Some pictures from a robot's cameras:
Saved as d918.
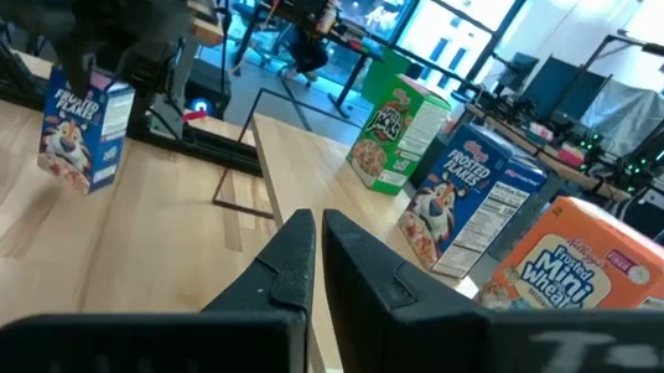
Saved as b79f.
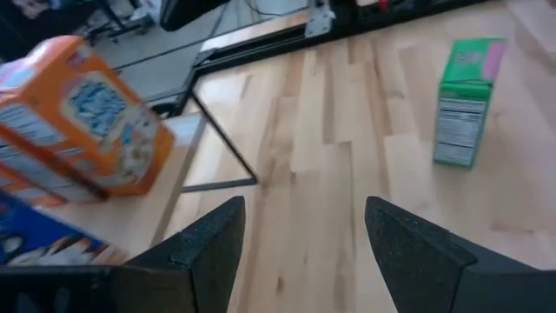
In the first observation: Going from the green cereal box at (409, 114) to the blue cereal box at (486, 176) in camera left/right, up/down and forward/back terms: 3.2 cm to the right, 6.2 cm down and 10.1 cm back.
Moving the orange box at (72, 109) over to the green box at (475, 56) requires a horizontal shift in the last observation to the right.
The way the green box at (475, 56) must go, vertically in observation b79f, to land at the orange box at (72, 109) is down.
